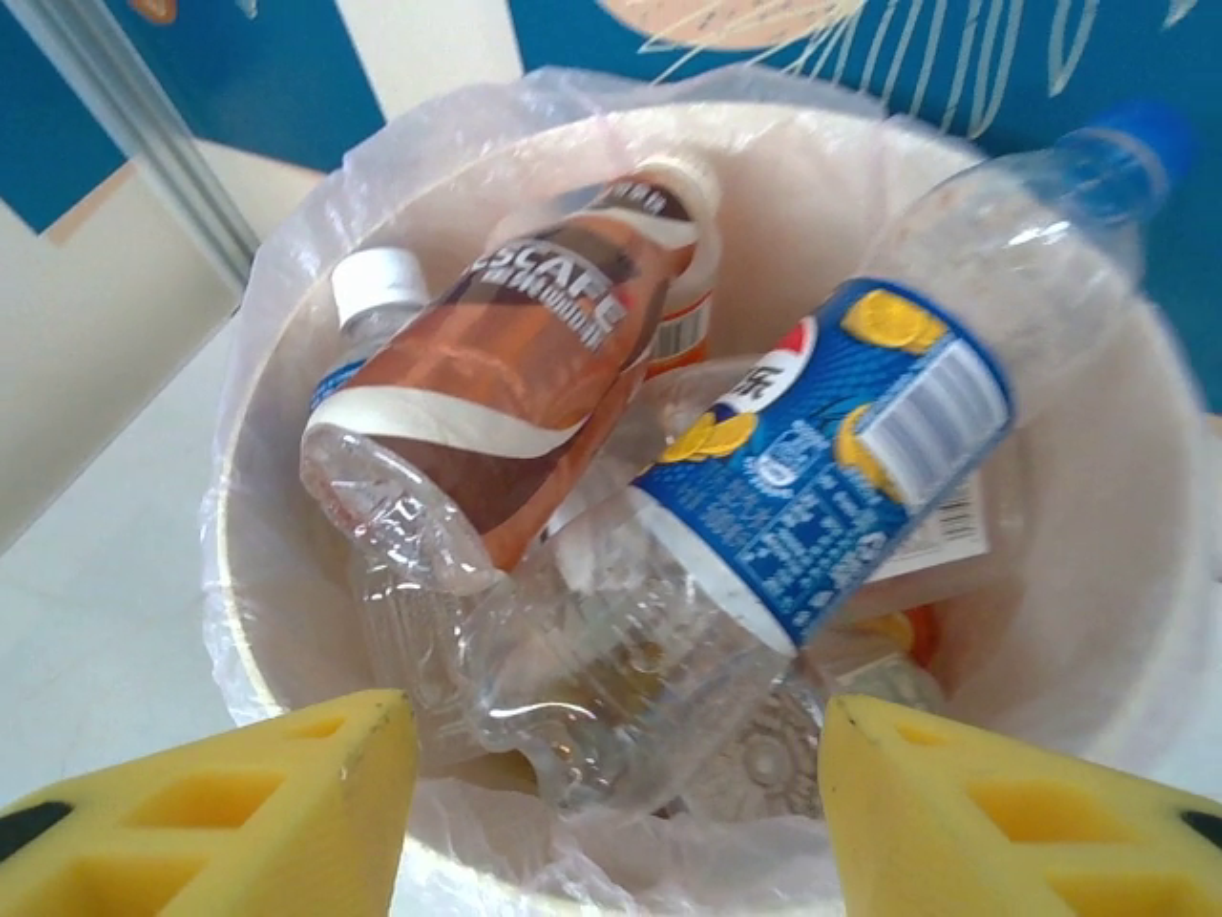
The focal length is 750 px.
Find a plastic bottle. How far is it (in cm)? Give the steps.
Position in the image: (766, 514)
Edges: (760, 364), (920, 517)
Apparent span = √((920 − 760)² + (517 − 364)²) = 221 px
Real span ≈ 5.1 cm
Depth = focal length × real span ÷ apparent span = 750 × 5.1 ÷ 221 = 17.3 cm
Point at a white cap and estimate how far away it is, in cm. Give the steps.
Position in the image: (371, 277)
Edges: (332, 291), (420, 272)
Apparent span = √((420 − 332)² + (291 − 272)²) = 90 px
Real span ≈ 3.0 cm
Depth = focal length × real span ÷ apparent span = 750 × 3.0 ÷ 90 = 25.0 cm
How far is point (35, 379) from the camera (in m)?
0.621
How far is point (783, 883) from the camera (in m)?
0.142
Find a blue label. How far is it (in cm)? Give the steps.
Position in the image: (808, 472)
Edges: (721, 559), (955, 323)
Apparent span = √((955 − 721)² + (559 − 323)²) = 332 px
Real span ≈ 7.6 cm
Depth = focal length × real span ÷ apparent span = 750 × 7.6 ÷ 332 = 17.2 cm
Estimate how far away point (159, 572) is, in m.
0.553
